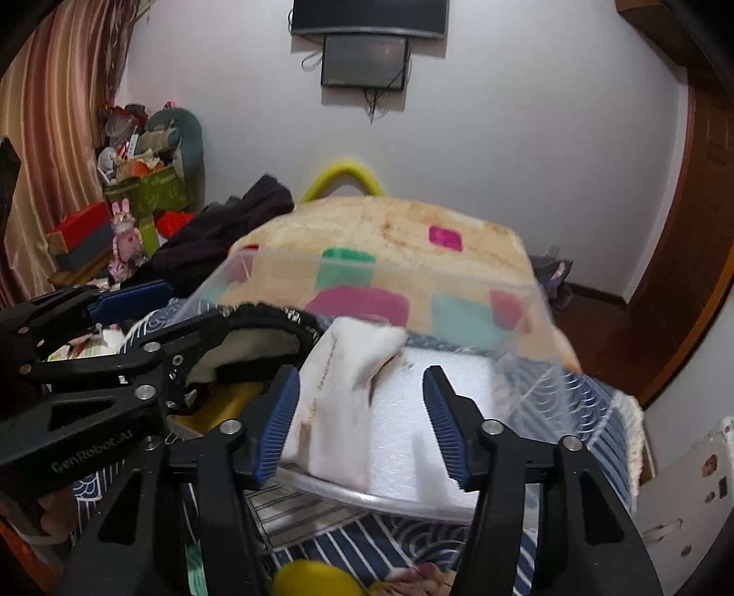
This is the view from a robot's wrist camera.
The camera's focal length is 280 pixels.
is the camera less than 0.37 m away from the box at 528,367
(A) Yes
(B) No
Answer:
A
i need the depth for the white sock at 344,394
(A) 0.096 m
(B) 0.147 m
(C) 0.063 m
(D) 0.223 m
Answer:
B
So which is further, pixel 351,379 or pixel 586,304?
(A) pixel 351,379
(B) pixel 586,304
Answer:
B
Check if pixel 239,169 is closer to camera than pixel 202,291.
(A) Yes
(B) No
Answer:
B
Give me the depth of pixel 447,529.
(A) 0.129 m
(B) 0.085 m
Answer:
A
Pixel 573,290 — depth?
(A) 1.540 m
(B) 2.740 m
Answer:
A
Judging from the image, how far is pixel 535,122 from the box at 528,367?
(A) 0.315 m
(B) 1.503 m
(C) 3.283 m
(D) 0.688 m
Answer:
B
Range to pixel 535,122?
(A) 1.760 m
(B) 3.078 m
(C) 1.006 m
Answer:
C
